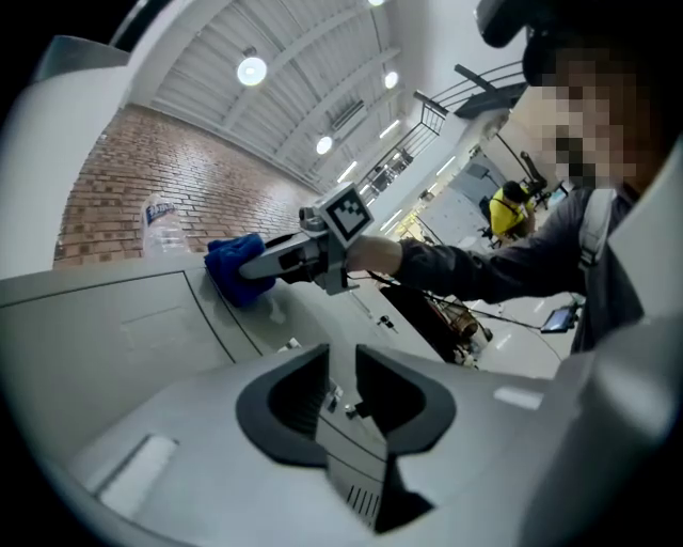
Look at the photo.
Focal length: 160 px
Out of point column 221, row 183 and the cloth near column 233, row 269, the one further from the camera is point column 221, row 183.
The distance from the cloth near column 233, row 269 to point column 221, row 183 is 166.8 cm.
Of point column 210, row 318 and point column 377, row 262, the one in front from the camera's view is point column 210, row 318.
Point column 253, row 391 is at a depth of 5.4 cm.
